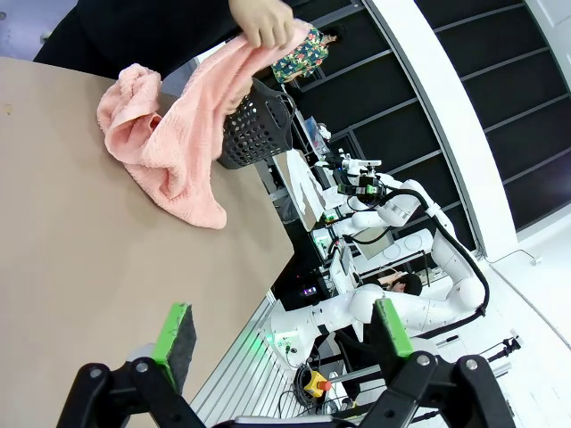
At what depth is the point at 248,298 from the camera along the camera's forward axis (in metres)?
0.744

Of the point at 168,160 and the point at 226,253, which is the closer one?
the point at 168,160

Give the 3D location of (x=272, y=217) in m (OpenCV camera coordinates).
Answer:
(-0.043, -0.008, 1.149)

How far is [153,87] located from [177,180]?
17.3 centimetres

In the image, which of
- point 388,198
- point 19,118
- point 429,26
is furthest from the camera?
point 429,26

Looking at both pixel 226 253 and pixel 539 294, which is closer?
pixel 226 253

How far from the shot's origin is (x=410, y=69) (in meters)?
4.077

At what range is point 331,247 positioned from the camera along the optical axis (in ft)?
7.093

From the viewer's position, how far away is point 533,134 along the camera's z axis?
12.434 feet

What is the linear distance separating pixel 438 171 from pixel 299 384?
4.360 metres

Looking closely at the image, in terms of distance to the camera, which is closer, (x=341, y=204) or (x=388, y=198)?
(x=388, y=198)

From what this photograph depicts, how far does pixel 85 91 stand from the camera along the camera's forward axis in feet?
1.547

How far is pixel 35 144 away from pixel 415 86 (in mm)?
4842

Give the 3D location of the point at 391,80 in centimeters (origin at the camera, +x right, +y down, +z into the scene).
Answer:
(156.9, -204.5, 430.5)

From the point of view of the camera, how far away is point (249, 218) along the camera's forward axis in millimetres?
949

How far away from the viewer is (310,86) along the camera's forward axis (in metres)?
4.580

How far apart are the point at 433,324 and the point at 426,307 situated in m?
0.058

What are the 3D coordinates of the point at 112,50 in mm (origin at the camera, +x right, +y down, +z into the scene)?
(-368, -362, 559)

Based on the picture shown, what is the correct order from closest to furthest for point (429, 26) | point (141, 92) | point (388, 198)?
1. point (141, 92)
2. point (388, 198)
3. point (429, 26)

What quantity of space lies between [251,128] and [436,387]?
0.807 metres

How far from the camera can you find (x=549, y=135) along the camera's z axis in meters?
3.709

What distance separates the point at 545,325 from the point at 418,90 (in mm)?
3550

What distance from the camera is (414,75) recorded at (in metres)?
4.069
